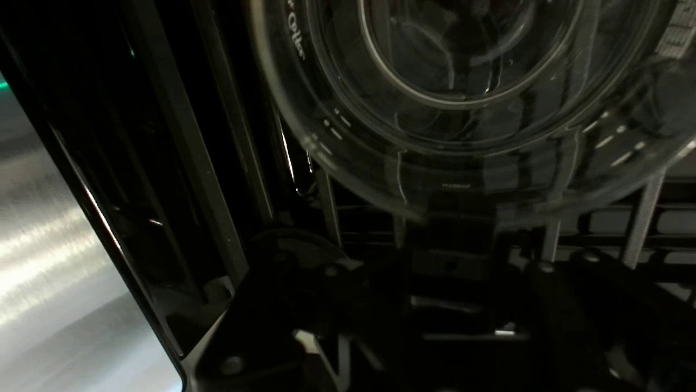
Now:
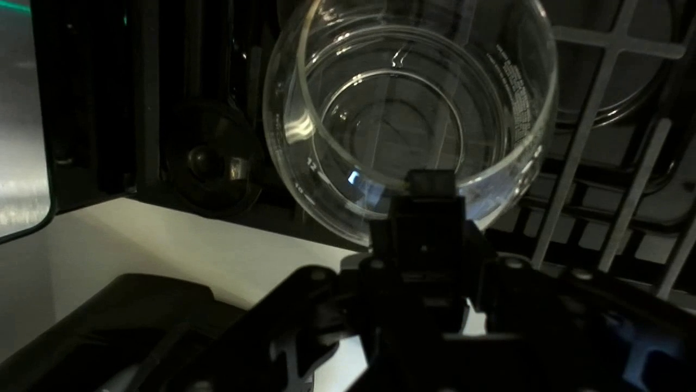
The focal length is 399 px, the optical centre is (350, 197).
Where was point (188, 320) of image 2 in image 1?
out of view
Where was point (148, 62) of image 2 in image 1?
[212, 198]
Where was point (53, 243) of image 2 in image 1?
hidden
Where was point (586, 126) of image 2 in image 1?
out of view
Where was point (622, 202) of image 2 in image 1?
out of view
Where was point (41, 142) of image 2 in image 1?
[152, 336]
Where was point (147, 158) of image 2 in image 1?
[239, 276]
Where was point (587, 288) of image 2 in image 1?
on the gripper
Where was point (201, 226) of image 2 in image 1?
hidden
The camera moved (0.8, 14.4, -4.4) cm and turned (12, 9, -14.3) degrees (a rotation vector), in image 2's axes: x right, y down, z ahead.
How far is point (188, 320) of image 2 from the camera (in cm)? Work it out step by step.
Match in image 1: out of view, so can't triangulate
Depth ≈ 39.0 cm
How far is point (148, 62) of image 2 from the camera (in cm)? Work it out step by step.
Match in image 1: (212, 198)
Lens distortion: small
Without the rotation = (212, 198) rotated by (-12, -9, 14.3) degrees = (129, 239)
Disparity in y = 239 - 62 = 177 px
Pixels from centre = 239 - 197 = 42 px
Depth = (focal length · move down - pixels from centre · move ahead) / disparity = (399 · 14.4 - 42 · (-4.4)) / 177 = (5745.6 - (-184.8)) / 177 = 5930.4 / 177 = 33.5 cm
